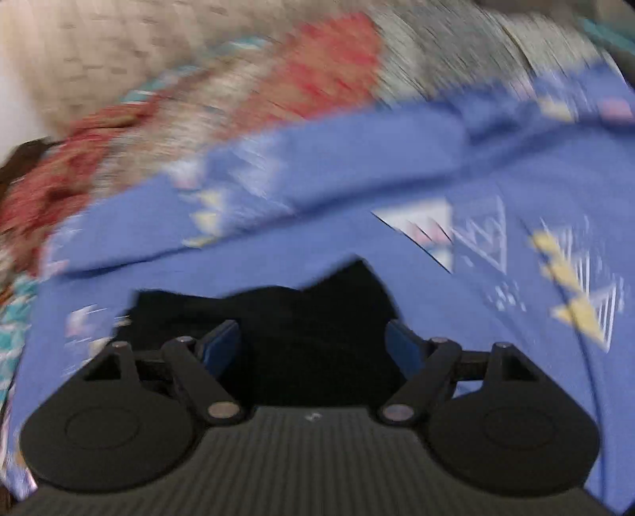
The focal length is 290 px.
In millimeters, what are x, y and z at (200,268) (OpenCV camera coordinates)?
(-146, 18, 359)

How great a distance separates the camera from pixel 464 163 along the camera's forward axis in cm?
30.4

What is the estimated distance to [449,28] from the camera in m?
0.430

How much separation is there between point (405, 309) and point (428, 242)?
0.239 feet

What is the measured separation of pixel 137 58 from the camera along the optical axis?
31.86 inches

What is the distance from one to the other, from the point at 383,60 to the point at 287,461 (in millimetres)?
540

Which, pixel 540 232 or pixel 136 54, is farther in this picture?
pixel 136 54

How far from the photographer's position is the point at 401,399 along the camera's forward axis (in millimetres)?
60

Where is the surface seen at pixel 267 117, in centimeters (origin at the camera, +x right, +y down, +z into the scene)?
(-7.1, -20.1, 40.1)

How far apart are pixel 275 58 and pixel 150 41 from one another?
71.3cm

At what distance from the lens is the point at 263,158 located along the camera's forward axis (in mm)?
380

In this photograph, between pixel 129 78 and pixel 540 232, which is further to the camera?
pixel 129 78

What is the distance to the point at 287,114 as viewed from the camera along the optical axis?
1.291 ft

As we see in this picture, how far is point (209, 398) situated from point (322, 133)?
0.361m

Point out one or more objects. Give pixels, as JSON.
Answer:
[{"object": "black pants", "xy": [310, 333]}]

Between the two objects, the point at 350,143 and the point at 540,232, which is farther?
the point at 350,143

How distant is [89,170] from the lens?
1.867 feet

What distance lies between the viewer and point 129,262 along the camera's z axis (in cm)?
42.4
